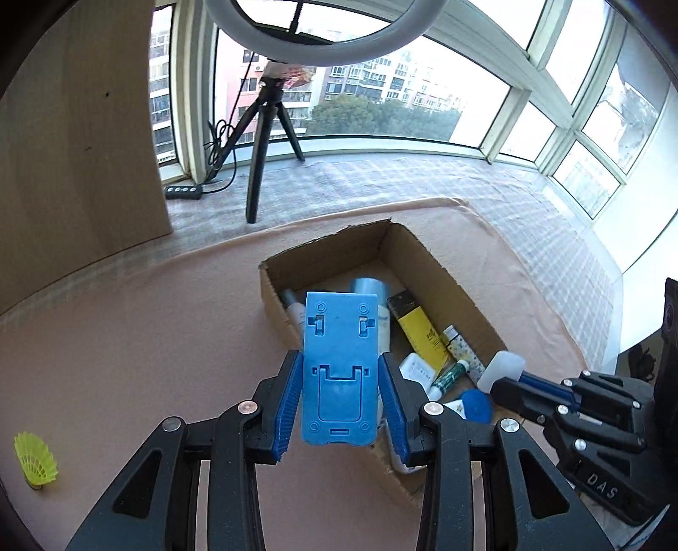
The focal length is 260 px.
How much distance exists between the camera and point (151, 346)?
0.211m

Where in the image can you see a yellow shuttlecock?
(36, 462)

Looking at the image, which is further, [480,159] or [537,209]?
[480,159]

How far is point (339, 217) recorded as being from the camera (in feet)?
1.207

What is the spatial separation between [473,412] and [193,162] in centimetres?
49.9

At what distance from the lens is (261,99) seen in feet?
0.873

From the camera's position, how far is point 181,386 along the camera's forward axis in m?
0.200

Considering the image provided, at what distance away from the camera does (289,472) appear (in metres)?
0.182

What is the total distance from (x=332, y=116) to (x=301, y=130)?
0.243 ft

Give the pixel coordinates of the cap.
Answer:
(502, 369)

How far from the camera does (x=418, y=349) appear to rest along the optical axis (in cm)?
25.2

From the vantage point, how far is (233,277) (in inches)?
10.93

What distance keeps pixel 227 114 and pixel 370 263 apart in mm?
317

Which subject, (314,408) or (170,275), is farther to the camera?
(170,275)

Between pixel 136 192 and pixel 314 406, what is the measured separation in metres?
0.312

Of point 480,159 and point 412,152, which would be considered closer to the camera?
point 412,152

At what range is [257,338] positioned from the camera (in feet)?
0.809

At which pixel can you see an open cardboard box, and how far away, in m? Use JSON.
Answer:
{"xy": [441, 271], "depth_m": 0.267}

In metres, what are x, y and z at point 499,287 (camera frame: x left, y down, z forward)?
(-0.258, -0.003, 0.368)

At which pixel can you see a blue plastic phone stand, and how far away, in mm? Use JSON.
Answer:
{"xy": [339, 365], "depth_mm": 119}

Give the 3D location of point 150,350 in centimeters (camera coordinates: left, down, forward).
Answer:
(19.3, 6.2, 20.8)
